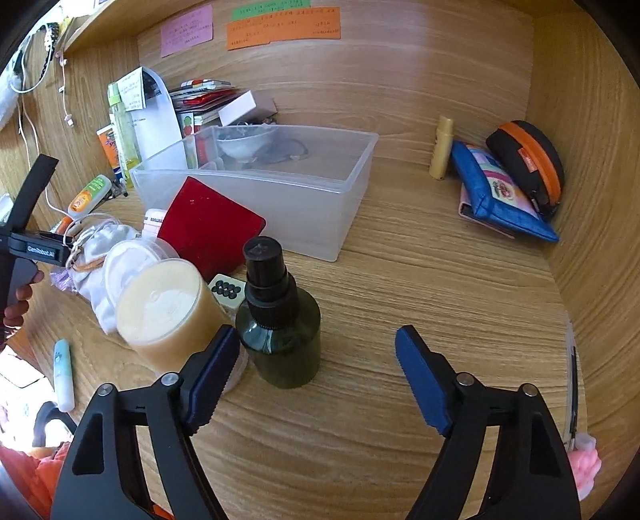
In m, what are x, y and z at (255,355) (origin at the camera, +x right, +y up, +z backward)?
(-0.028, -0.041, -0.108)

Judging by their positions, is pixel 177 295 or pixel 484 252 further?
pixel 484 252

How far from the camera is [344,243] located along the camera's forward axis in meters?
0.230

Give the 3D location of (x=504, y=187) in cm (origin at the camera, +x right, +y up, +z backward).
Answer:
(20.7, 8.8, -20.4)

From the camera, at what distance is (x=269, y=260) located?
0.083m

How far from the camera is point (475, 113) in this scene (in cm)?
27.7

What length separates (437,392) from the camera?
6.8 centimetres

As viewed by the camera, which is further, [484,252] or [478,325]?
[484,252]

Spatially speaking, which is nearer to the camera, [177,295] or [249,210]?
[177,295]

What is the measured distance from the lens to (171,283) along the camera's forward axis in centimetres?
10.6

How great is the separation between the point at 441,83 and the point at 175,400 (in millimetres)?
452

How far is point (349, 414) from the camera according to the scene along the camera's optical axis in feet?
0.404

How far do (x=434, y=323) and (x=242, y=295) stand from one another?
0.141 metres

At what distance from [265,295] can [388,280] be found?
5.17 inches

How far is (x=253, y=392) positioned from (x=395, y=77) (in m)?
0.430

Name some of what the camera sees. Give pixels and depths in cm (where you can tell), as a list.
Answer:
- red velvet flat pouch [207,232]: 18.0 cm
- orange zip [527,163]
- blue zip pouch [500,197]: 19.9 cm
- tan translucent cup [171,312]: 9.4 cm

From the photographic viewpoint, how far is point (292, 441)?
0.112 m

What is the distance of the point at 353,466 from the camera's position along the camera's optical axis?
100 millimetres
